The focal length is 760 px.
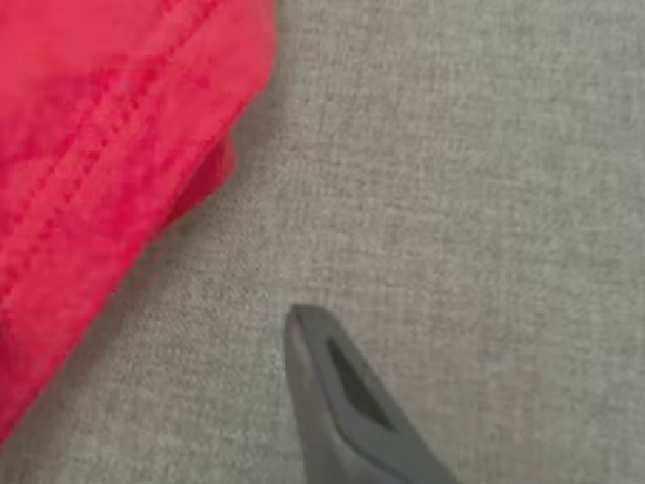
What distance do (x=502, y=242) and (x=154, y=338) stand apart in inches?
2.12

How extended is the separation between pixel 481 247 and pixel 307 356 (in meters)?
0.038

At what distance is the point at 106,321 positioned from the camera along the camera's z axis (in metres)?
0.113

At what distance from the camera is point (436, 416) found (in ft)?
0.356

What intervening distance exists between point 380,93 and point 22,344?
73mm

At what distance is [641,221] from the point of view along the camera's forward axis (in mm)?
123

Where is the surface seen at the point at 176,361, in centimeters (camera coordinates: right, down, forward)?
(-2.2, 1.8, 11.0)

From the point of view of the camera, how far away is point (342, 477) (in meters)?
0.082

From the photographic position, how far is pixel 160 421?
106 mm

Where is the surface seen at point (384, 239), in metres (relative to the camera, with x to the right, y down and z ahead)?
(0.009, 0.000, 0.120)

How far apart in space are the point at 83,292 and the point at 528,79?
82 mm

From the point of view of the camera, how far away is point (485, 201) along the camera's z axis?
4.89 inches

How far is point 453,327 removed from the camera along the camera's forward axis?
0.375 ft

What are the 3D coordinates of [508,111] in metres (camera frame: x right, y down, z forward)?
(0.029, -0.021, 0.133)

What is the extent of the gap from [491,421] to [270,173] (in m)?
0.050

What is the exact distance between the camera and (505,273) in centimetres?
11.8

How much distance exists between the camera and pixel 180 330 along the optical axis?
0.112 meters
